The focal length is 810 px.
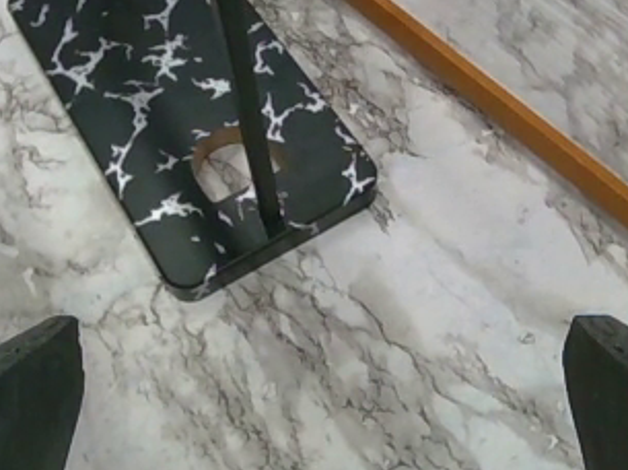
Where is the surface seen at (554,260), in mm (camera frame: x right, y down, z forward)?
(142, 15, 469)

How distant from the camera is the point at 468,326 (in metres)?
0.452

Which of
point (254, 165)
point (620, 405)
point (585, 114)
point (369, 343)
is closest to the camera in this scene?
point (620, 405)

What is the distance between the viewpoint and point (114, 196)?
50.2 cm

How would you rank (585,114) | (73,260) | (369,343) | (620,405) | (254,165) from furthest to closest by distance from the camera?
(585,114) → (73,260) → (369,343) → (254,165) → (620,405)

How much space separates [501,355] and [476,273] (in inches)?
2.02

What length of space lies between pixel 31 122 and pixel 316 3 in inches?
8.16

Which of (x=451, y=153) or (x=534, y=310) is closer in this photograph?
(x=534, y=310)

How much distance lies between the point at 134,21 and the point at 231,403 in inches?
10.36

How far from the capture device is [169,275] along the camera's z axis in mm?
456

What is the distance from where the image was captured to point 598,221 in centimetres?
47.9

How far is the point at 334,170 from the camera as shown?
482 mm

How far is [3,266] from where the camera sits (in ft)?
1.585

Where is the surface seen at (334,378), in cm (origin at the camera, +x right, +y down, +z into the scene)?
(1.2, 7.8, 44.2)

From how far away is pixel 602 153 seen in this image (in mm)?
502

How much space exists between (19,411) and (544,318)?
0.373 meters

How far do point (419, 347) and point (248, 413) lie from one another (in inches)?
3.92

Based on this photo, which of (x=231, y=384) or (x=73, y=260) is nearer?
(x=231, y=384)

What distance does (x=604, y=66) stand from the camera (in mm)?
533

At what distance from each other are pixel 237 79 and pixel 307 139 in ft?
0.446

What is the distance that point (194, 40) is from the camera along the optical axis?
53.2 cm

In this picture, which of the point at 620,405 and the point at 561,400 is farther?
the point at 561,400

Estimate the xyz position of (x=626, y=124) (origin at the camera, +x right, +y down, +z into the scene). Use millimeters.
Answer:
(202, -71, 511)
